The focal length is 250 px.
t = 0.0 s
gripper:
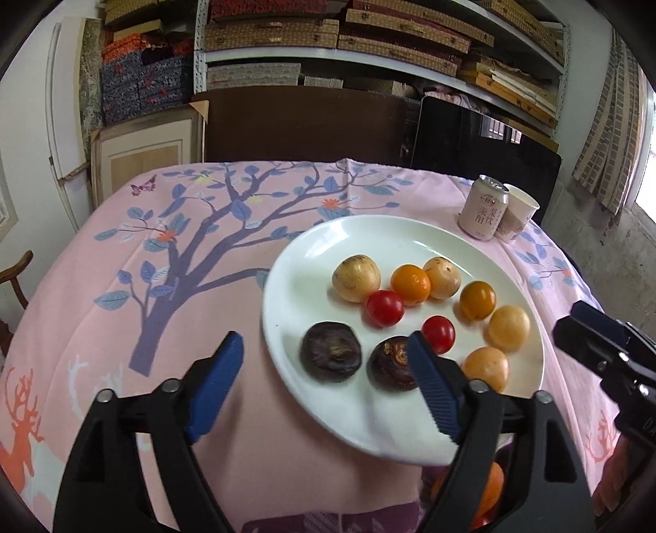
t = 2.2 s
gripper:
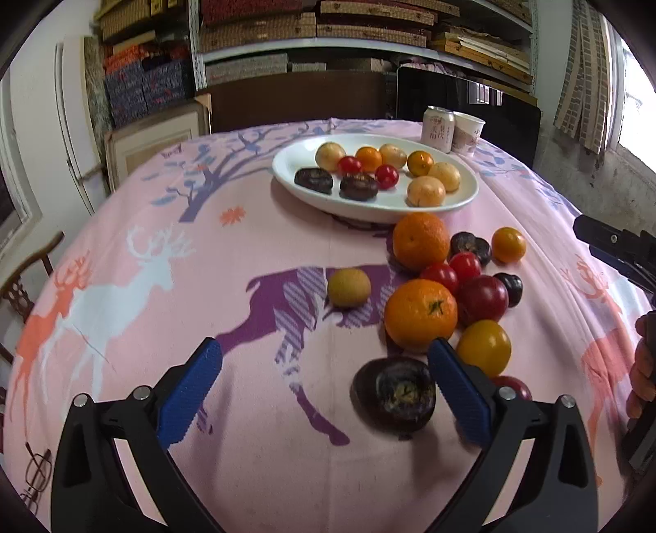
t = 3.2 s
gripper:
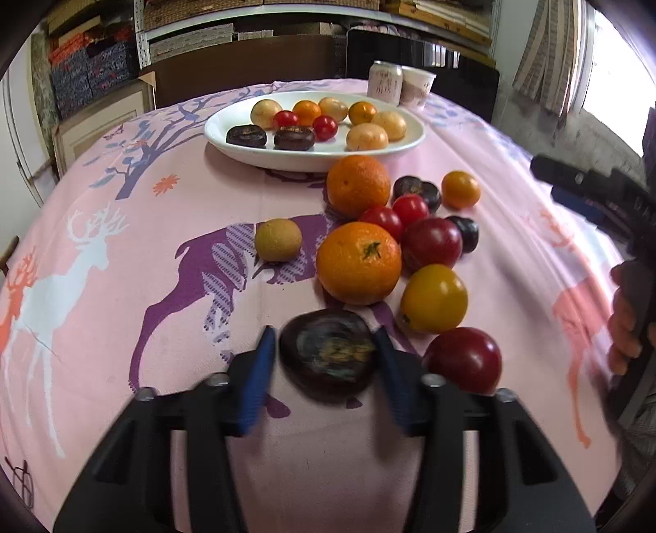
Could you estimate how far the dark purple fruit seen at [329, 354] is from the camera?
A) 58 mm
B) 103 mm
B
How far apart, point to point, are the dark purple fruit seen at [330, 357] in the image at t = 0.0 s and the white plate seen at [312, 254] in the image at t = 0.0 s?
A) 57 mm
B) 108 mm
B
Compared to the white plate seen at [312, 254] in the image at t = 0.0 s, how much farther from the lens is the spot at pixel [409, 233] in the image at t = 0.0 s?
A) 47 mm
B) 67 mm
A
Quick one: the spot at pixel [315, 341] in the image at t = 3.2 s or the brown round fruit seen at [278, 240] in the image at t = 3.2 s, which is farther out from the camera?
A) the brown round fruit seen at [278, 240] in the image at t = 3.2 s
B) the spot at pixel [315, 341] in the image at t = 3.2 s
A
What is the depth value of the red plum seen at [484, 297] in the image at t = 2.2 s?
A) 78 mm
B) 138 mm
B
